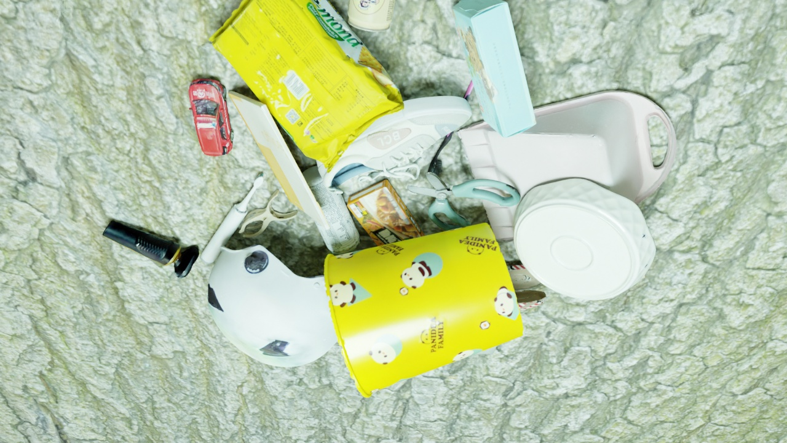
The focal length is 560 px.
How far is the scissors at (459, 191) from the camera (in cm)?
86.4
